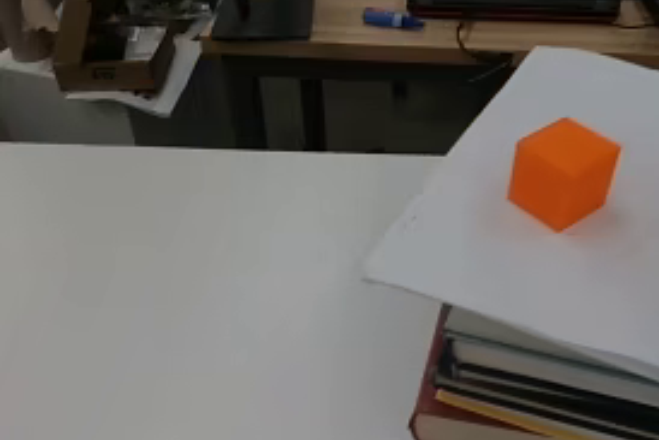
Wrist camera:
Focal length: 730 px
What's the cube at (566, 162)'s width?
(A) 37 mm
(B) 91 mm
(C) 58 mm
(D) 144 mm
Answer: (C)
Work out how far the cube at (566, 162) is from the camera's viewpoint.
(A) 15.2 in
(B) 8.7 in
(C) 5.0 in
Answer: (A)
